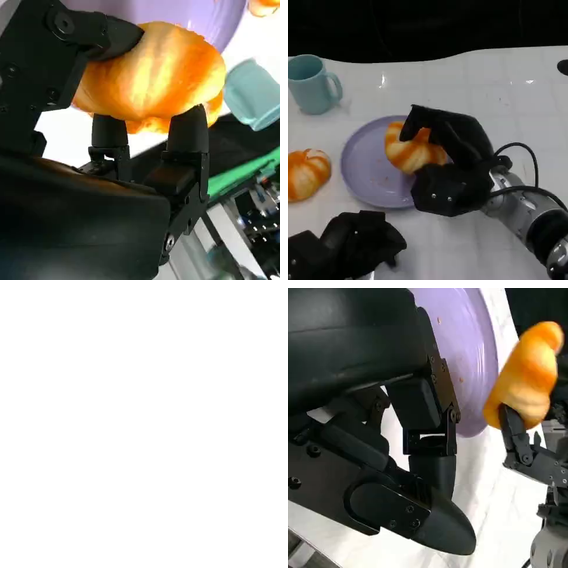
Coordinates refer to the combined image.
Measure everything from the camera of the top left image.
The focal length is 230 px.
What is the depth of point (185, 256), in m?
1.527
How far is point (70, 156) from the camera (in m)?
0.331
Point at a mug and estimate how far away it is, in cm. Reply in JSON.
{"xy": [258, 96], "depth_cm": 34.9}
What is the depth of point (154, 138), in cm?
43.8
